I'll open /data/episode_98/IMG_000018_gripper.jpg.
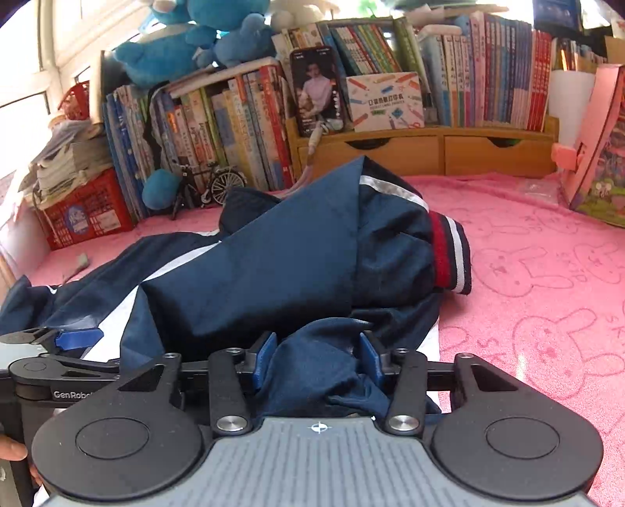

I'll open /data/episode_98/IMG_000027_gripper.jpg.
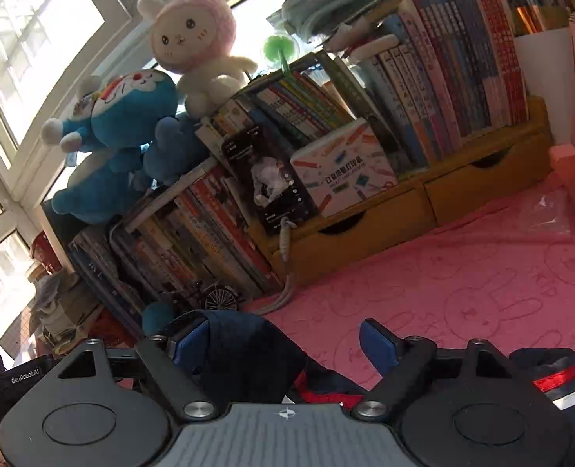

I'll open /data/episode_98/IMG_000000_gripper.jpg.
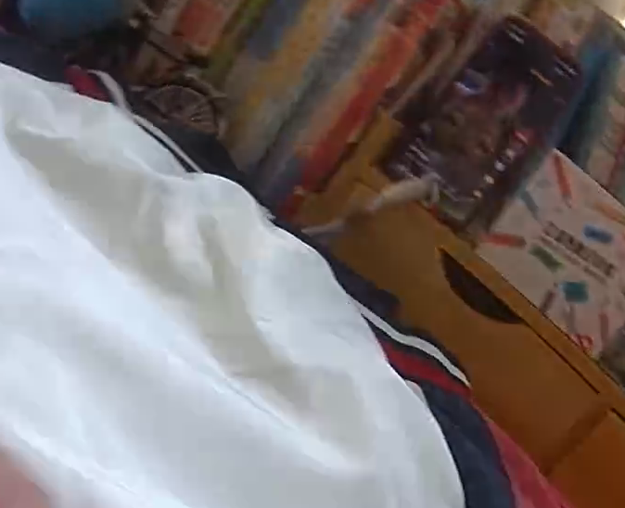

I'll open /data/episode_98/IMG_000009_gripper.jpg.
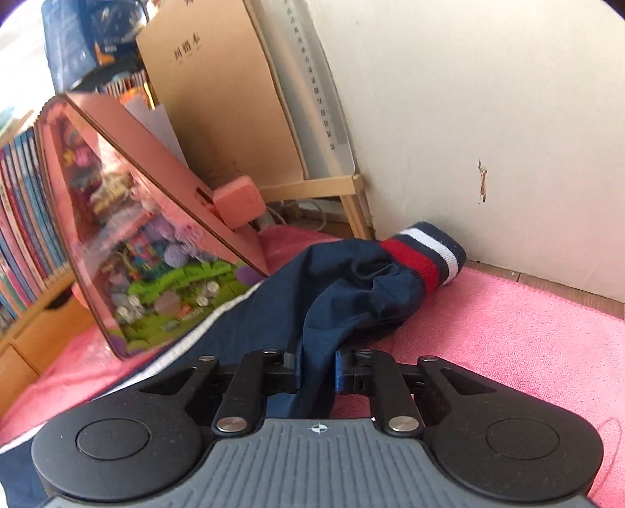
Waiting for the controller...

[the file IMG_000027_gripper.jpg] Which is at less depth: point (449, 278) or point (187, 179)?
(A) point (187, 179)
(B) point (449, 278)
(B)

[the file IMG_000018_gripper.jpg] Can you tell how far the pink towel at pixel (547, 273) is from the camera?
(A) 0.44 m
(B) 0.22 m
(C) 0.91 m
(B)

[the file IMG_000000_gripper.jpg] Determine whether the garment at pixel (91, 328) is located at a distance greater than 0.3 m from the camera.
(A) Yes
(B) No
(B)

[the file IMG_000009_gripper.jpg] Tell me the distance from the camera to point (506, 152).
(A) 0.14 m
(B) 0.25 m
(A)

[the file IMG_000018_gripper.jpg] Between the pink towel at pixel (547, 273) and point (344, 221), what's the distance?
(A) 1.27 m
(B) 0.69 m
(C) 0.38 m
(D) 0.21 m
(D)

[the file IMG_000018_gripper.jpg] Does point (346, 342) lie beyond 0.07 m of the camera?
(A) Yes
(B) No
(A)

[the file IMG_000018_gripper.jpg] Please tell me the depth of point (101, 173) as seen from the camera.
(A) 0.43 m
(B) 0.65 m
(A)

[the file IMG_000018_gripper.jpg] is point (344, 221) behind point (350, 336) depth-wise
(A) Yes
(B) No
(A)

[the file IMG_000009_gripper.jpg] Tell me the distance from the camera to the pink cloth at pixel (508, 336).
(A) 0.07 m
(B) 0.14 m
(B)

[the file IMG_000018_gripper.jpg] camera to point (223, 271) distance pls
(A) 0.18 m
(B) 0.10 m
(A)

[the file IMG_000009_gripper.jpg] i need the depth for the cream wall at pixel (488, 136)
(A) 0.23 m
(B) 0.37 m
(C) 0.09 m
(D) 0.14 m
(D)

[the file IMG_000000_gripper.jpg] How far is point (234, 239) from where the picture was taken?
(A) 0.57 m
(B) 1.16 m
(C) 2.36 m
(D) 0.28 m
(D)

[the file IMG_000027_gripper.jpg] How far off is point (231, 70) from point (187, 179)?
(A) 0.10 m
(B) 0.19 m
(B)

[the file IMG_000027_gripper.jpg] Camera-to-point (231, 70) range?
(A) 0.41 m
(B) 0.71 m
(A)

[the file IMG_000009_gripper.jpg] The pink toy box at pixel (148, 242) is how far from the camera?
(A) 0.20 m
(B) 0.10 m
(A)

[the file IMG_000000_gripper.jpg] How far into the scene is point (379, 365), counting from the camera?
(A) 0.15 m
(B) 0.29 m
(B)

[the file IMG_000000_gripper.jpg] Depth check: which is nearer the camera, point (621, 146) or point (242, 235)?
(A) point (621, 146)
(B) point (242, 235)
(B)

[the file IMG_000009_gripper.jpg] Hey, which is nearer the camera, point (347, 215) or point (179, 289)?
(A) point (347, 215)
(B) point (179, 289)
(B)

